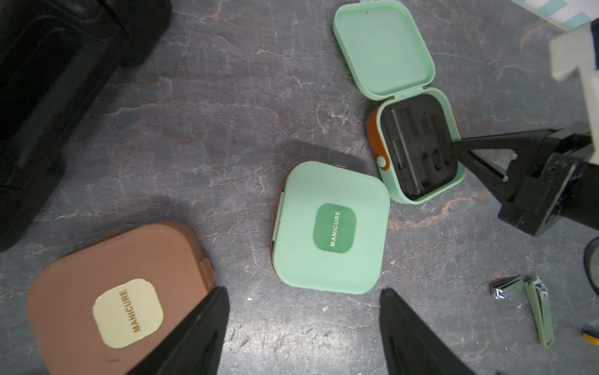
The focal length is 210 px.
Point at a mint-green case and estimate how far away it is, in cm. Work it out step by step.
Pixel: (329, 232)
Edge pixels: (275, 219), (385, 235)
Size in the image = √((385 − 275)² + (235 − 219)²) = 111 px
Real size ≈ 10.8 cm
Distance from the camera = focal length × real size ÷ size in the image = 210 × 10.8 ÷ 111 = 20.4 cm
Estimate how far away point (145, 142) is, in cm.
18.5
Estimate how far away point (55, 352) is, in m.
0.141
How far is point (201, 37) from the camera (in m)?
0.201
